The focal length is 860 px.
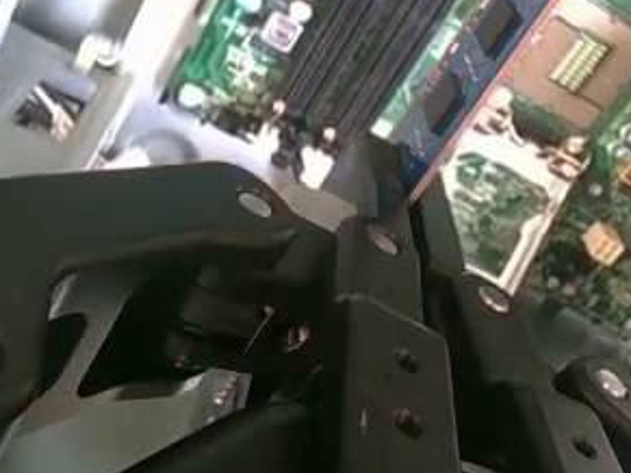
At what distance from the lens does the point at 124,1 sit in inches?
11.88

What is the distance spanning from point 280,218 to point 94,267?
0.102ft

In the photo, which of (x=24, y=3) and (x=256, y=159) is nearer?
(x=24, y=3)

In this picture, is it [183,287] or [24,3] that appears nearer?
[183,287]

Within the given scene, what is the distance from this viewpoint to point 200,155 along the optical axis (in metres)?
0.33

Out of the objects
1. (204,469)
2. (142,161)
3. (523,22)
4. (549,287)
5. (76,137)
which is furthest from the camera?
(549,287)

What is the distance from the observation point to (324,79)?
0.29 m

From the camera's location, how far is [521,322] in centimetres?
11.9

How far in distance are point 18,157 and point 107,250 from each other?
0.17 meters

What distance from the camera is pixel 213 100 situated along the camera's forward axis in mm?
306

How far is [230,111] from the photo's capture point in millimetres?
307

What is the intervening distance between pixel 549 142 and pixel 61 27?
7.09 inches

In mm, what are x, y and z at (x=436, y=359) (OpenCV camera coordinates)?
(13, 14, 95)

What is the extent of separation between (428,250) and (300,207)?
21mm

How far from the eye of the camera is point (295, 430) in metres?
0.09

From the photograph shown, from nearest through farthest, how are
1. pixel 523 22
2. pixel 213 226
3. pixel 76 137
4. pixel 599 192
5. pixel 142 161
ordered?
pixel 213 226 < pixel 523 22 < pixel 76 137 < pixel 142 161 < pixel 599 192

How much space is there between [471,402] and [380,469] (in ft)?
0.10

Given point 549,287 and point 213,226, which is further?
point 549,287

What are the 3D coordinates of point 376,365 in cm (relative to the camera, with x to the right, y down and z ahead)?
(0.6, 1.3, 8.8)

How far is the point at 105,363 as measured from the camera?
0.338 feet

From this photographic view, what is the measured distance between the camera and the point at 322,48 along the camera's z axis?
288 millimetres

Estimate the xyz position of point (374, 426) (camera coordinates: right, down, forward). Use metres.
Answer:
(0.005, 0.018, 0.080)

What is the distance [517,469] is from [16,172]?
0.18 m
